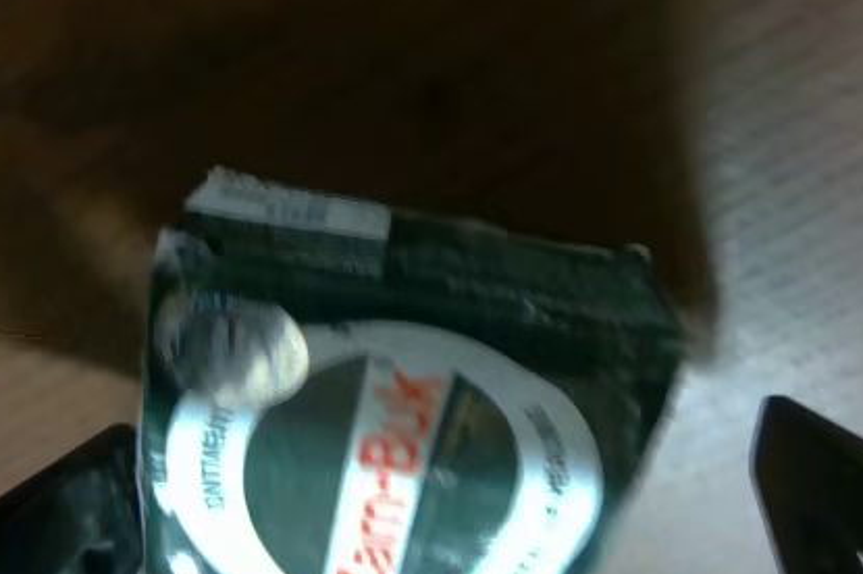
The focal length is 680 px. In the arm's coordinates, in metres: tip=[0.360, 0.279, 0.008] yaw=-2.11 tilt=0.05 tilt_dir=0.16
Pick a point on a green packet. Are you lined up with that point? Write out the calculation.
Green packet: pixel (414, 477)
Going straight down, the gripper lands at: (433, 475)
Error right in the image: about -0.001 m
Error up in the image: about 0.008 m
Image right, in the arm's axes = (cos(yaw), sin(yaw)) = (cos(-2.11), sin(-2.11)) = (-0.513, -0.858)
Image up, in the arm's axes = (-sin(yaw), cos(yaw)) = (0.858, -0.513)
Move = error right * image right + error up * image up = -0.001 * (-0.513, -0.858) + 0.008 * (0.858, -0.513) = (0.007, -0.003) m
New position = tip + move = (0.360, 0.279) + (0.007, -0.003) = (0.367, 0.276) m
Distance to move = sqrt(0.007^2 + (-0.003)^2) = 0.008 m
Lined up (within 0.02 m)? 0.008 < 0.02, so yes
